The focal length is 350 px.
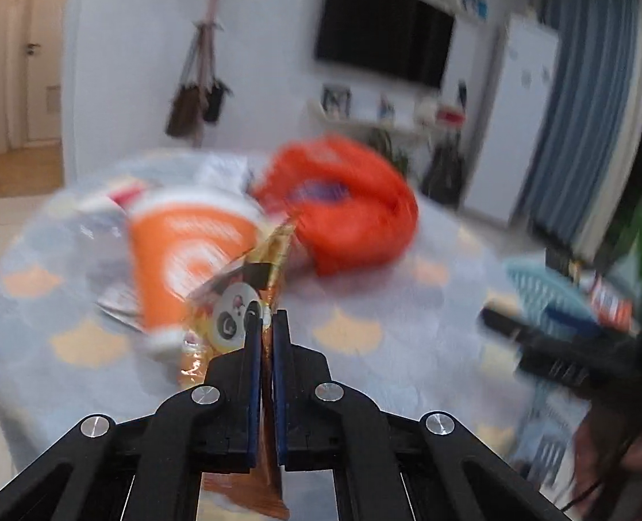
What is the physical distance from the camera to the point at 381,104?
2.225 metres

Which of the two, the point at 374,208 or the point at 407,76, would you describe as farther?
the point at 407,76

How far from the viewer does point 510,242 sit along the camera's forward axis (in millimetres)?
2579

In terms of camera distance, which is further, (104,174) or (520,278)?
(520,278)

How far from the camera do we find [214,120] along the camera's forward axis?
1.555 m

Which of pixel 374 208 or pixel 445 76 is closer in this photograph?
pixel 374 208

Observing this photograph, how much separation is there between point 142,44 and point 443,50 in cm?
200.6

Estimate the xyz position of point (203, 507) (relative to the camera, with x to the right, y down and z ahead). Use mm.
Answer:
(-56, 133, 147)

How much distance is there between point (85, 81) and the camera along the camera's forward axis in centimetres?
133.6

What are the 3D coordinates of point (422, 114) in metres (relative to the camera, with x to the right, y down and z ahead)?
(0.768, -1.042, 2.372)

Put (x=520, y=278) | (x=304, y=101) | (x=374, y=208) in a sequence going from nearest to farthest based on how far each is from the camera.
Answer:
1. (x=374, y=208)
2. (x=520, y=278)
3. (x=304, y=101)

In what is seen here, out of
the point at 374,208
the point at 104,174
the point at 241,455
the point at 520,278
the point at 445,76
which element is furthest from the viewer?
the point at 445,76

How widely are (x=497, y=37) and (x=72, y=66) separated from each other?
124.26 inches

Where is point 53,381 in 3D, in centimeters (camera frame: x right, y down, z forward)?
(-17.0, 8.4, 17.3)

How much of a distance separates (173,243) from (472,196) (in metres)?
2.973

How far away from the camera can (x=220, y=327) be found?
13.5 cm

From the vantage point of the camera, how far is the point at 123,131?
1576mm

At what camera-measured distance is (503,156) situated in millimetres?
2545

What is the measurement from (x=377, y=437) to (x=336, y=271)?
27.6cm

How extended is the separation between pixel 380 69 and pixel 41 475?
2.372m

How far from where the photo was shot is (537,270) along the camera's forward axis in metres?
0.659

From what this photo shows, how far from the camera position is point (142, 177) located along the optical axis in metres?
0.429

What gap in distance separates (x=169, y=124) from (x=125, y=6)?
0.713 meters
